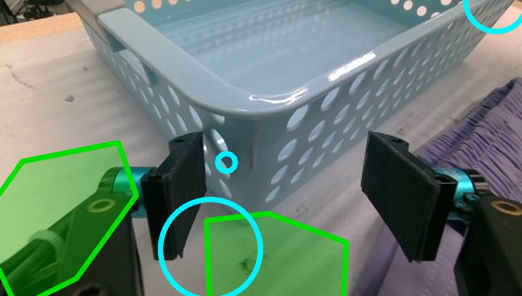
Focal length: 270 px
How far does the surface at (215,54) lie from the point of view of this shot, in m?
0.218 m
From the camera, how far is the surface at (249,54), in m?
0.223 m
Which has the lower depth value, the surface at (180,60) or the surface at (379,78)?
the surface at (180,60)
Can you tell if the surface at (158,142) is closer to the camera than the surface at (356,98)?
no
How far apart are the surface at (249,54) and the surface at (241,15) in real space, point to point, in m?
0.070 m
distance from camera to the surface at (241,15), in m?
0.266 m
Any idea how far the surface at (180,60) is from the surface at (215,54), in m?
0.146 m
